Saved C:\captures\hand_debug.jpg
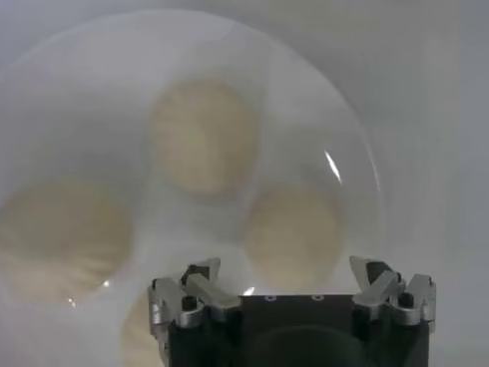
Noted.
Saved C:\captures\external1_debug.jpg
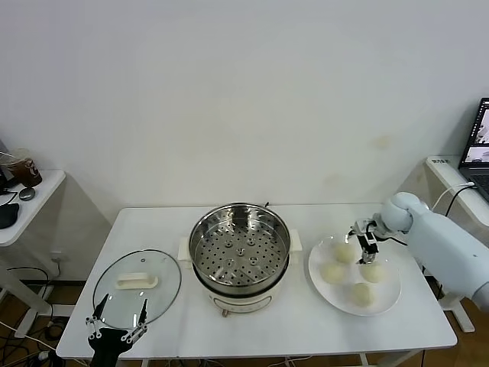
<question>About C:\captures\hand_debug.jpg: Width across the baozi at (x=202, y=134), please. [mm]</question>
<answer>79 millimeters.</answer>
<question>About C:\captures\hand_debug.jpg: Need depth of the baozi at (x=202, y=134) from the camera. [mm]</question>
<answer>252 millimeters.</answer>
